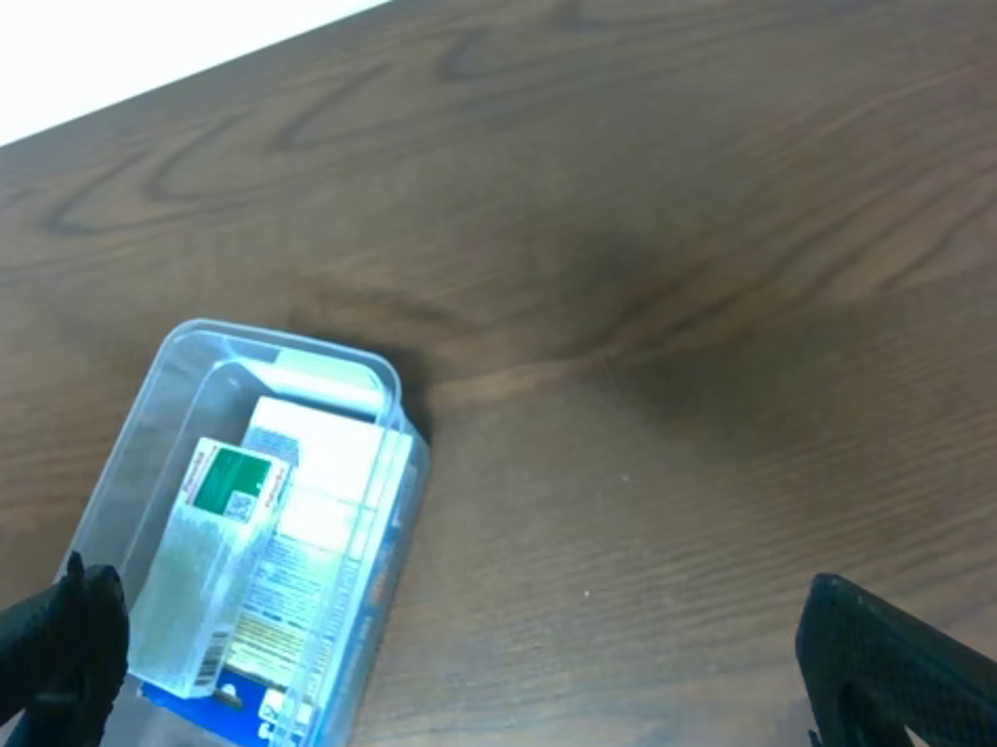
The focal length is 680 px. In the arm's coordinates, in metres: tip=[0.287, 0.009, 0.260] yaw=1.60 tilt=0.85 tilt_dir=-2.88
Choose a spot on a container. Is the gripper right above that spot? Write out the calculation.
Container: pixel (230, 371)
Spot straight below the gripper: (598, 651)
Offset right in the picture ≈ -0.204 m
Offset up in the picture ≈ 0.153 m
Picture right, in the arm's axes = (cos(yaw), sin(yaw)) = (cos(1.60), sin(1.60)) = (-0.029, 1.000)
Picture up, in the arm's axes = (-sin(yaw), cos(yaw)) = (-1.000, -0.029)
Move = offset right × picture right + offset up × picture up = -0.204 × (-0.029, 1.000) + 0.153 × (-1.000, -0.029) = (-0.147, -0.208) m
Goal = tip + move = (0.287, 0.009) + (-0.147, -0.208) = (0.140, -0.199) m
Length of the move = √((-0.147)² + (-0.208)²) = 0.255 m
Lined up (within 0.02 m)? 0.255 ≥ 0.02, so no
